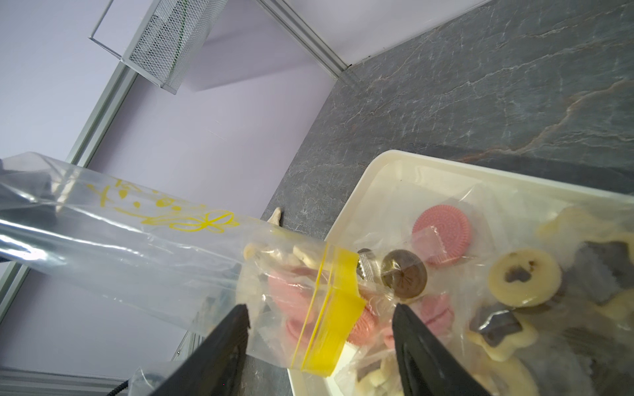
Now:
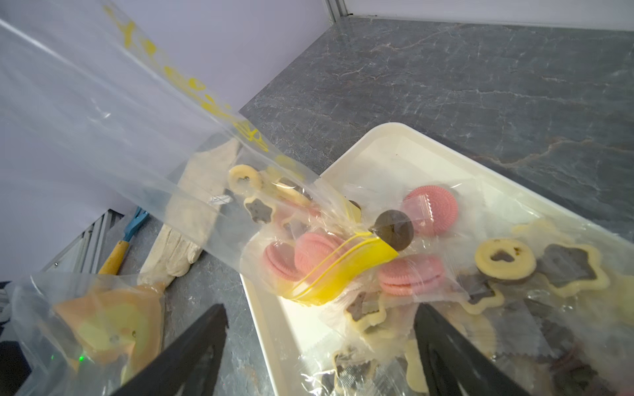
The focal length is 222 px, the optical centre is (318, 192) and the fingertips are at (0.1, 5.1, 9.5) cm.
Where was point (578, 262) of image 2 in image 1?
[611, 263]
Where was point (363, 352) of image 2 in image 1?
out of view
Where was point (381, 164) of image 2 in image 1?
[388, 196]
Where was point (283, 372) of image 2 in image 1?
out of view
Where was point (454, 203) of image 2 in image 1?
[463, 218]
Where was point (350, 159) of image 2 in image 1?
[357, 201]
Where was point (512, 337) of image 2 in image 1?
[556, 392]
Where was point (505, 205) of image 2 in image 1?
[524, 203]
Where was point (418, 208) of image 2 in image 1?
[425, 237]
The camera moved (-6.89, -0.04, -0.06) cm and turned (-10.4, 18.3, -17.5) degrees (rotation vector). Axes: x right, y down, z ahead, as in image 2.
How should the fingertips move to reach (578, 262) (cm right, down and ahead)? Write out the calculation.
Same point in image 1: (611, 263)
Lens distortion: small
With the camera's turn undone = (611, 263) rotated by (10.4, -18.3, 17.5) degrees = (445, 259)
Disparity in x = 445 - 578 = -133 px
Pixels from centre = 445 - 318 = 127 px
Depth = (focal length · move right - pixels from centre · move ahead) / disparity = (222 · (-6.89) - 127 · (-0.06)) / (-133) = (-1529.58 - (-7.62)) / (-133) = -1521.96 / (-133) = 11.4 cm
Right of the camera ≈ 13.4 cm
Down from the camera ≈ 3.4 cm
From the fingertips = (right, down, depth) - fingertips = (13.4, 3.4, 11.4) - (0.1, 5.1, 9.5) = (13.3, -1.7, 1.9) cm
Between the fingers? no
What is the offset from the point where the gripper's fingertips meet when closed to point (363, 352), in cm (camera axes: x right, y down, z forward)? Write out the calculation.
Same point in image 1: out of view, so can't triangulate
Depth ≈ 15.4 cm
Right of the camera ≈ 3.1 cm
Down from the camera ≈ 10.4 cm
From the fingertips = (right, down, depth) - fingertips = (3.1, 10.4, 15.4) - (0.1, 5.1, 9.5) = (3.0, 5.3, 5.9) cm
Between the fingers? no
